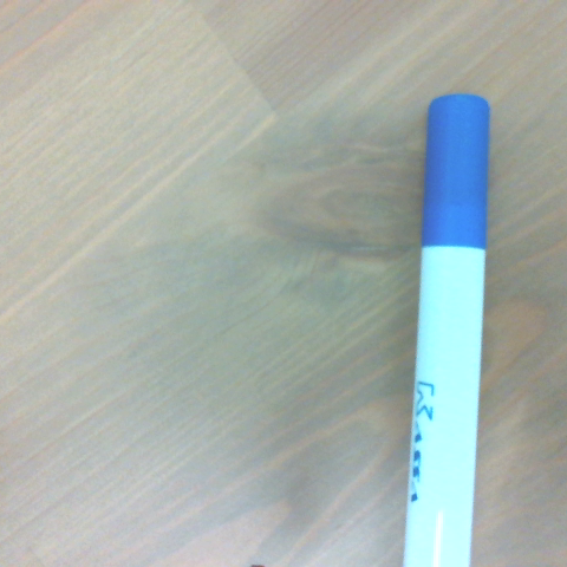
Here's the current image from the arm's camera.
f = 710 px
Q1. If this picture were projected onto a translucent screen, which side would the blue cap at pixel <455, 207> be on for someone watching from behind it: right or left?
A1. left

Q2. Moving sideways, through which edge could the blue cap at pixel <455, 207> leave the frame only after the longer trip: right or left?
A2. left

